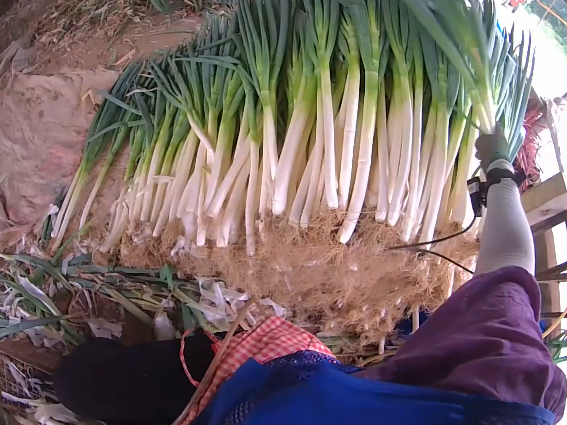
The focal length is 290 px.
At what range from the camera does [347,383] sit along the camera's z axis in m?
0.19

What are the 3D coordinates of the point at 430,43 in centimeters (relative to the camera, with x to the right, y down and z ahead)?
(36.3, -41.9, 54.2)

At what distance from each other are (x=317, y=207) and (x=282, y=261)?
155 mm

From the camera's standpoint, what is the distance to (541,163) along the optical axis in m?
0.98

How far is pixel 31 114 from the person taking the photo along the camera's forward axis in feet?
2.97

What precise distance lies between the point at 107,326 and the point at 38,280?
320 mm

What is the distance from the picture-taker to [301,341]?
18.94 inches

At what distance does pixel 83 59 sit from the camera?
107.2cm

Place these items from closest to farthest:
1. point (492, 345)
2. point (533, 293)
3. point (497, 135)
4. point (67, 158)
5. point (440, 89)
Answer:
point (492, 345) → point (533, 293) → point (497, 135) → point (440, 89) → point (67, 158)

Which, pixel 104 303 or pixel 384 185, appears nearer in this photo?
pixel 384 185

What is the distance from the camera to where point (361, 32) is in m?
0.53

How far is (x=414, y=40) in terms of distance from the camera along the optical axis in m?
0.55

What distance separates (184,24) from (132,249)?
4.363 feet

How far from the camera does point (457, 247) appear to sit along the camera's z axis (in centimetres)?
52.9

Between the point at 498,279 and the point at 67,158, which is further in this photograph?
the point at 67,158

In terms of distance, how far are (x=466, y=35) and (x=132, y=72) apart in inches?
51.66

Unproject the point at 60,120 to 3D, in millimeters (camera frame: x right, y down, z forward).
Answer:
(-1029, -435, 963)

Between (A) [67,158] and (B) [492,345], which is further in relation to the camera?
(A) [67,158]

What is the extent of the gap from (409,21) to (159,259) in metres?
0.95

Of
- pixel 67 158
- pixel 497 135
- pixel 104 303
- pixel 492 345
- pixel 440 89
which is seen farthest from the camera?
pixel 67 158

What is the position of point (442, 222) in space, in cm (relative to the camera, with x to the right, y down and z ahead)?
(36.2, 2.0, 57.4)

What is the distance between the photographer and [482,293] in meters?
0.23

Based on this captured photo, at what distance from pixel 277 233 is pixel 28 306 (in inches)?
36.08
